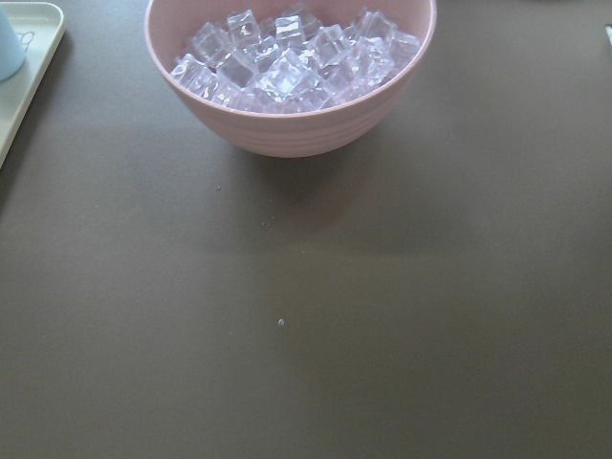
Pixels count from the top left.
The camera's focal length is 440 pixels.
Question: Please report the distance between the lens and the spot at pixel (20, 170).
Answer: 15.4 in

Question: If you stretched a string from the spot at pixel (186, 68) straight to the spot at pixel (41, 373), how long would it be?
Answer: 9.7 in

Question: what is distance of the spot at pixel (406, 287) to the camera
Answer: 12.9 in

